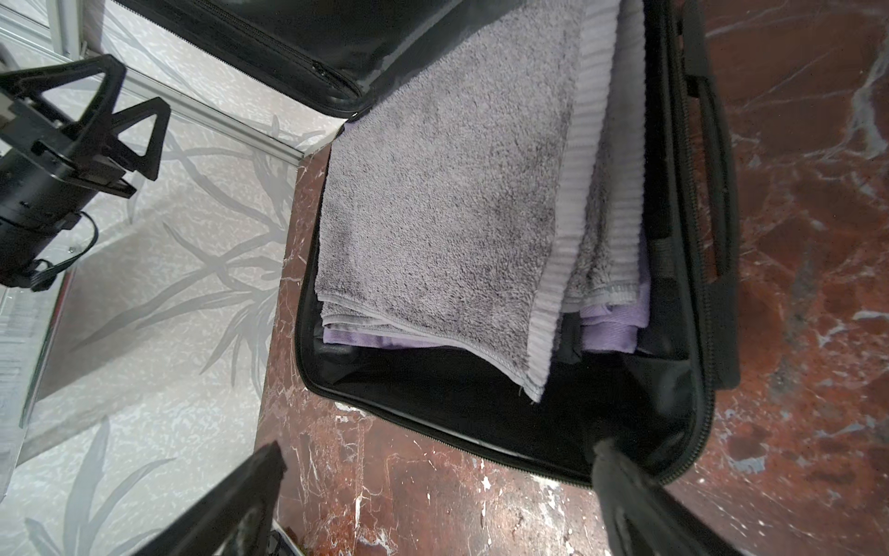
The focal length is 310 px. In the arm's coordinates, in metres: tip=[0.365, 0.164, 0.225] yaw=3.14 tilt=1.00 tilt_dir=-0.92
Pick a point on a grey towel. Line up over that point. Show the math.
Grey towel: pixel (461, 174)
Going straight down, the gripper lands at: (617, 404)
Gap right in the picture ≈ -0.052 m
Gap up in the picture ≈ 0.157 m
Picture right, in the arm's axes = (cos(yaw), sin(yaw)) = (cos(3.14), sin(3.14)) = (-1.000, 0.002)
Picture up, in the arm's axes = (-sin(yaw), cos(yaw)) = (-0.002, -1.000)
Move = gap right × picture right + gap up × picture up = -0.052 × (-1.000, 0.002) + 0.157 × (-0.002, -1.000) = (0.052, -0.157) m
New position = tip + move = (0.365, 0.164) + (0.052, -0.157) = (0.417, 0.007) m
Distance to move = √(0.052² + (-0.157)²) = 0.165 m
Lined up to begin with (within 0.02 m)? 0.165 ≥ 0.02, so no
